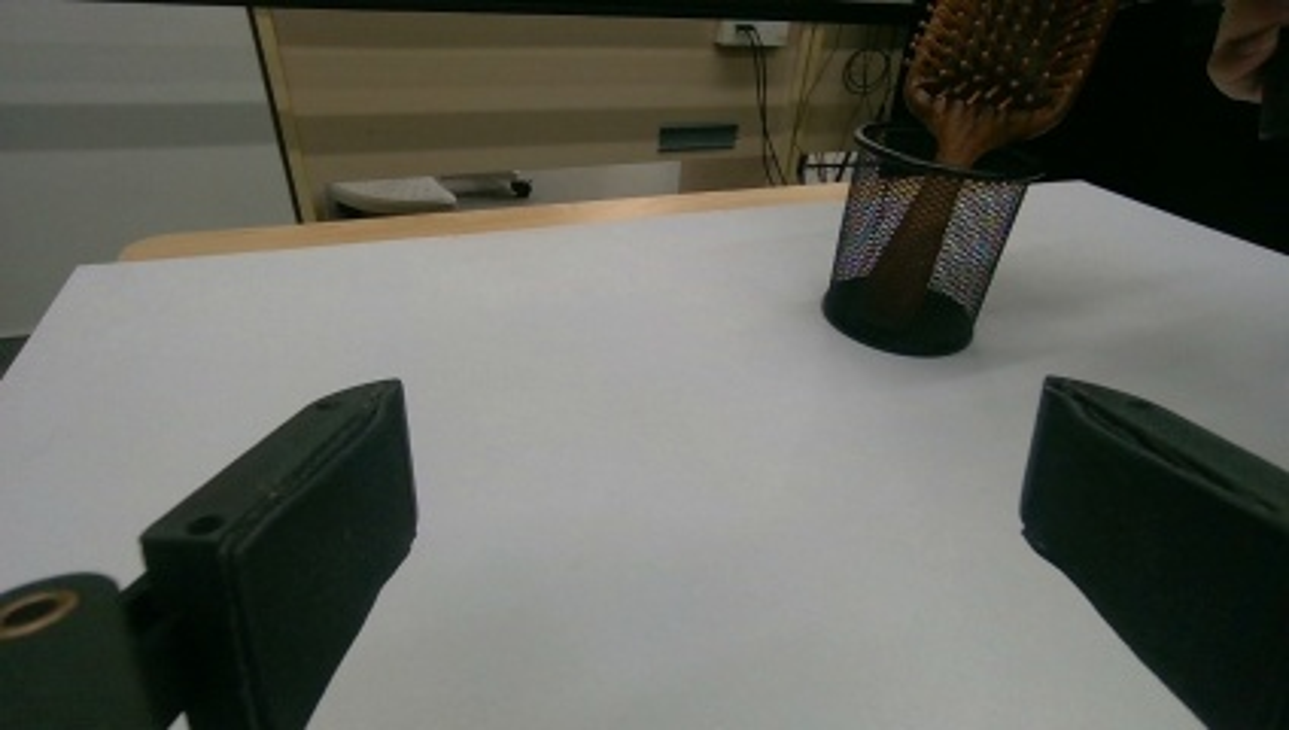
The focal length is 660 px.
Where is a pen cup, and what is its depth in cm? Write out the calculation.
Pixel: (928, 217)
Opposite edges: (902, 354), (945, 167)
Size in pixels = √((945 - 902)² + (354 - 167)²) = 192 px
True size ≈ 9.4 cm
Depth = focal length × true size / size in pixels = 660 × 9.4 / 192 = 32.3 cm
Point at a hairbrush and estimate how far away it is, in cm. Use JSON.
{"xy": [1004, 53], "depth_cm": 31.4}
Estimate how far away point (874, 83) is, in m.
1.70
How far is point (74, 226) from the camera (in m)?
1.15
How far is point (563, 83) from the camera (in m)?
1.42
